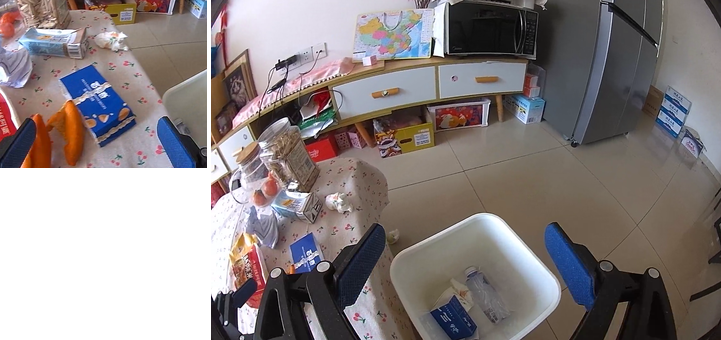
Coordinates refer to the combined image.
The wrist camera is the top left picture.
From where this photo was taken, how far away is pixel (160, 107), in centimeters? Roughly 22.0 centimeters
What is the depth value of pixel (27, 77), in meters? Roughly 0.221 meters
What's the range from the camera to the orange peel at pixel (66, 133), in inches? Roughly 7.0 inches
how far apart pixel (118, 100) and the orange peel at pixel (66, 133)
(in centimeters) Roughly 7.6 centimeters
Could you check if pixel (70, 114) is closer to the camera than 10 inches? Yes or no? Yes
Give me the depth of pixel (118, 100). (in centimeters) Roughly 20.0 centimeters
